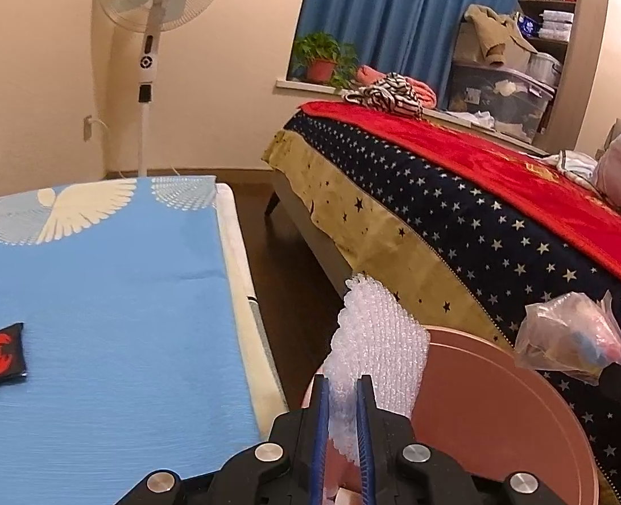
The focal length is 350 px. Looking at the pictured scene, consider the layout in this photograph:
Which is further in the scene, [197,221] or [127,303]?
[197,221]

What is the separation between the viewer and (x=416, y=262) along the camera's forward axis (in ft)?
1.46

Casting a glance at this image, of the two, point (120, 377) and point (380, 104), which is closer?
point (120, 377)

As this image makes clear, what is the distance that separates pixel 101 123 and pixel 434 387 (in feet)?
4.84

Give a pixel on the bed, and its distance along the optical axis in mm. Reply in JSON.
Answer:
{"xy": [514, 245], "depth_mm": 305}

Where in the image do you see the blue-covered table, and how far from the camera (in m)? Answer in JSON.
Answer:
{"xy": [116, 325], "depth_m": 0.245}

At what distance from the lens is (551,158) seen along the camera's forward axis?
121.1 cm

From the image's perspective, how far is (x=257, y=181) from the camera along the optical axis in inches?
63.09

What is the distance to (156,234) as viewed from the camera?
14.68 inches

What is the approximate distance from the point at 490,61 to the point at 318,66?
1.13 meters

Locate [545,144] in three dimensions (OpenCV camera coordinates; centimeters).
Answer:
(163.0, -83.3, 201.4)

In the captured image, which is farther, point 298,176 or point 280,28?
point 280,28

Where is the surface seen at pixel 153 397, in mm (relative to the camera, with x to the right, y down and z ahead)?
(-102, 88, 193)

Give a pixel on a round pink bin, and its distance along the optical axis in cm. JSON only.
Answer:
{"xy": [492, 422], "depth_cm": 29.0}

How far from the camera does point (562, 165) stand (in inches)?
40.25

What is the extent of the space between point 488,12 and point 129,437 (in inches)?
111.28

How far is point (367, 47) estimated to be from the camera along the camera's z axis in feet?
6.52

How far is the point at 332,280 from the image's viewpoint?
712 millimetres

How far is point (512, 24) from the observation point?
185.2 centimetres

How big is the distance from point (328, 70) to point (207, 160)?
78.2cm
